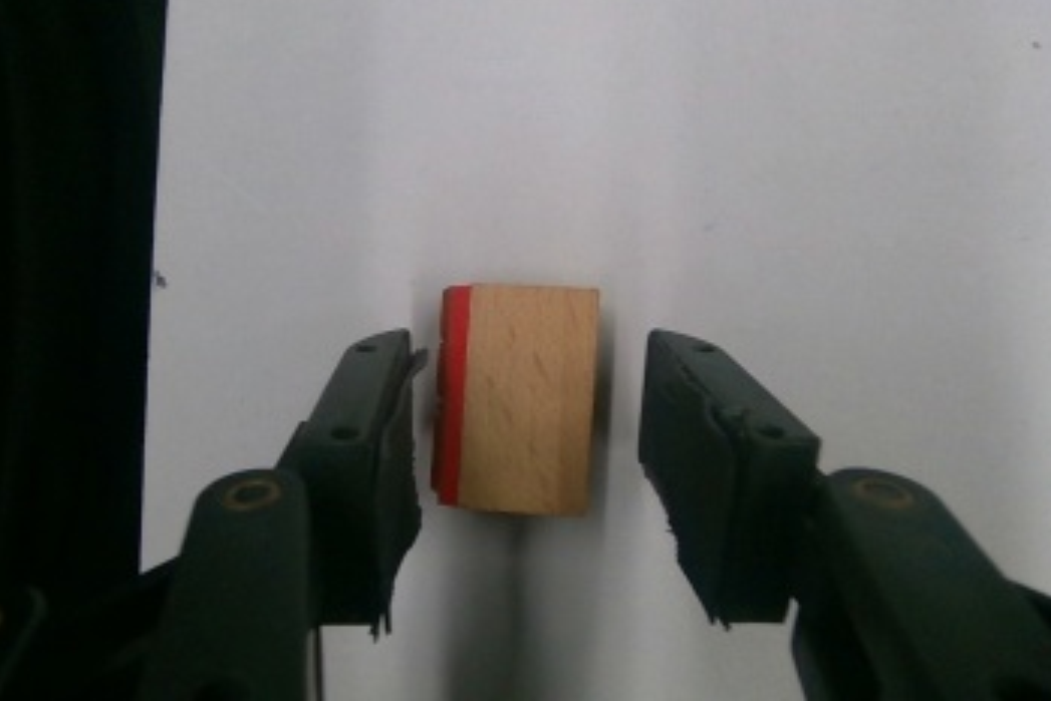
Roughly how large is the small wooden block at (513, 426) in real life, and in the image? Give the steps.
Real size ≈ 3.5 cm
Endpoints: (509, 511), (522, 286)
Size in pixels = √((522 − 509)² + (511 − 286)²) = 225 px
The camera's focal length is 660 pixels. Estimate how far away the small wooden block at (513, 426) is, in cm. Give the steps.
Distance = focal length × real size / size in pixels = 660 × 3.5 / 225 = 10.3 cm
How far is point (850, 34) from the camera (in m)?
0.115
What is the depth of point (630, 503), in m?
0.116
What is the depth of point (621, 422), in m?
0.117
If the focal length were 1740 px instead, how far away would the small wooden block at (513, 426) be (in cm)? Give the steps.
Distance = focal length × real size / size in pixels = 1740 × 3.5 / 225 = 27.1 cm
